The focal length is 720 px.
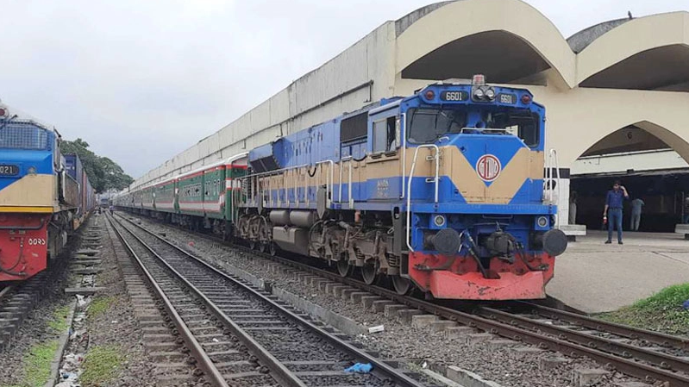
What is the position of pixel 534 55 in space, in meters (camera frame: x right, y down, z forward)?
(5.34, -3.88, 20.04)

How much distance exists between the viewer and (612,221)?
20.1m

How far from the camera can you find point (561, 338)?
8625mm

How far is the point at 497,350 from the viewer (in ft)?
26.4

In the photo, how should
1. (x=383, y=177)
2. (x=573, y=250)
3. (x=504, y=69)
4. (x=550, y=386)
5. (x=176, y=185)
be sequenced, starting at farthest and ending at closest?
(x=176, y=185), (x=504, y=69), (x=573, y=250), (x=383, y=177), (x=550, y=386)

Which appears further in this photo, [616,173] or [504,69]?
[616,173]

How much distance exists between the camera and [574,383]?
673 cm

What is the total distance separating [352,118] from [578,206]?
2018cm

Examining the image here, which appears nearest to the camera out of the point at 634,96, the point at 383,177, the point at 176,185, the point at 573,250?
the point at 383,177

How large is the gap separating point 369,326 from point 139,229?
31.6 metres

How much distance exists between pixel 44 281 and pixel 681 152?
18.1m

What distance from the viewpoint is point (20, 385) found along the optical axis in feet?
22.3

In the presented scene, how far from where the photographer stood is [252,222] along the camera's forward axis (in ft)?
70.1

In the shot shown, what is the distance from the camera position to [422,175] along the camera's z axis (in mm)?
10329

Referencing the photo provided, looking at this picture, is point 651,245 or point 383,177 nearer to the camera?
point 383,177

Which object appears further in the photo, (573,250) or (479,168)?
(573,250)

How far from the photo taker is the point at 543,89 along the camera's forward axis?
19.5 metres

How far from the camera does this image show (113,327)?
9937mm

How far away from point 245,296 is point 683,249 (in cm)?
1050

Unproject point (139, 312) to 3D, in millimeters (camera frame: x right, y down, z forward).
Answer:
(-2988, 1739, 10558)

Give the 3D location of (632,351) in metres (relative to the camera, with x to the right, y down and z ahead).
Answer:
(3.12, 1.71, 7.57)

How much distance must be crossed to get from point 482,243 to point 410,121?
6.87 feet

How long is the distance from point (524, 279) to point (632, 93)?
11.9 meters
